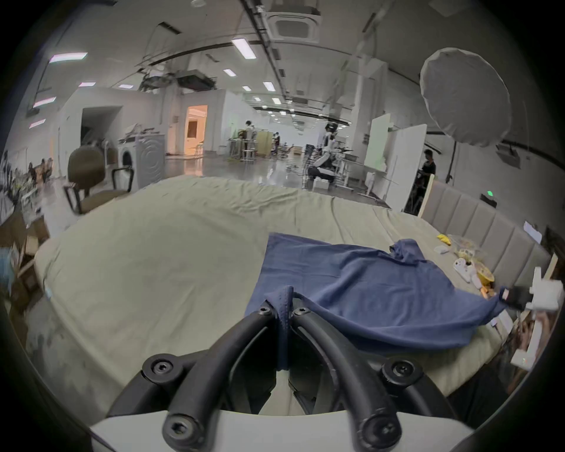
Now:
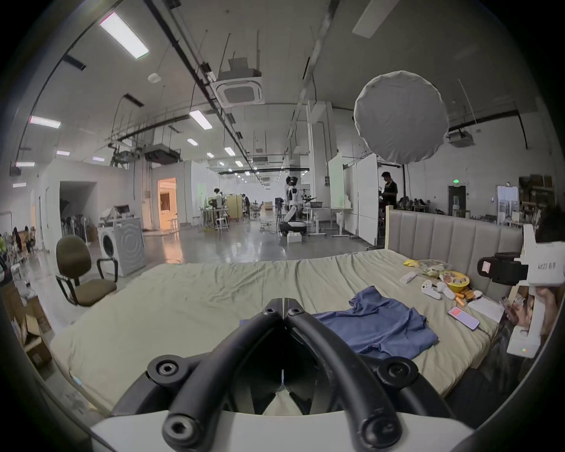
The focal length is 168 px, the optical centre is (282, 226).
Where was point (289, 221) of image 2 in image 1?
[319, 166]
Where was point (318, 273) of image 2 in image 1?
[355, 213]
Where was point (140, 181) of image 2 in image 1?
[169, 106]
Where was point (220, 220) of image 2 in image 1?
[247, 151]
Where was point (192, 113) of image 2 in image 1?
[235, 41]
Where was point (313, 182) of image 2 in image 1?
[352, 135]
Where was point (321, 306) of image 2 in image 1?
[360, 242]
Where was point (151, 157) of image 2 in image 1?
[184, 83]
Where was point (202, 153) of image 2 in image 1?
[238, 85]
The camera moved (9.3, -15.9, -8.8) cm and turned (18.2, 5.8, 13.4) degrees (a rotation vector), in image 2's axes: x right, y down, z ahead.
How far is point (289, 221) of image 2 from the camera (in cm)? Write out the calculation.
Match in image 1: (319, 166)
Lens distortion: small
Without the rotation = (319, 166) rotated by (-18.2, -5.8, -13.4) degrees = (292, 217)
Parallax in y = 217 - 221 = -4 px, too small to triangulate
Depth ≈ 446.8 cm
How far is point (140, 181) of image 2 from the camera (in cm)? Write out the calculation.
Match in image 1: (169, 106)
Lens distortion: too large to triangulate
Depth ≈ 541.7 cm
